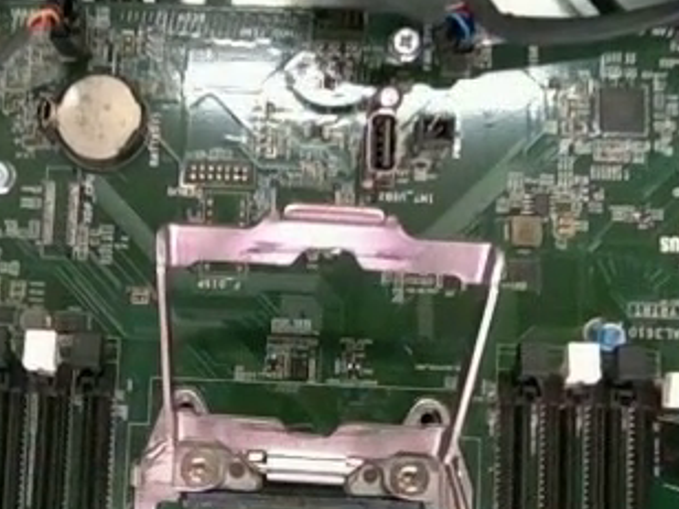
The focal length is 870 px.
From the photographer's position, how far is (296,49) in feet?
0.684

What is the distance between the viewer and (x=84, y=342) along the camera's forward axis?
0.587 ft

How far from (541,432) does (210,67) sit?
11.4 centimetres

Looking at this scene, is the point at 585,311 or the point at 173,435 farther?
the point at 585,311

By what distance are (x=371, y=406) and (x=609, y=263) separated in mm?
65

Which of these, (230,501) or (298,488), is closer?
(230,501)

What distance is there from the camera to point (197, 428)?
0.611 feet

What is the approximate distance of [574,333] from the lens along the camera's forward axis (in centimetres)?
20.5

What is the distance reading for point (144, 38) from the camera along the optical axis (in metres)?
0.206

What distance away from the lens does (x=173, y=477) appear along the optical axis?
7.25 inches

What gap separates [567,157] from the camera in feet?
0.689

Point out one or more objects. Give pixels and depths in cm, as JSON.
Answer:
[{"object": "cpu cover", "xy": [322, 239], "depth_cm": 15.2}]

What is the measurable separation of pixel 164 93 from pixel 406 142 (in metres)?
0.058

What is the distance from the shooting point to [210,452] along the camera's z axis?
185 millimetres

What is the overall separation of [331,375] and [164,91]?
7.8cm

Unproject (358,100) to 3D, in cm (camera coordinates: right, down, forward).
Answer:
(0.4, -3.6, 20.8)

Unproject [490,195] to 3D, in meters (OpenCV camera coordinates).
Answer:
(0.035, -0.014, 0.208)
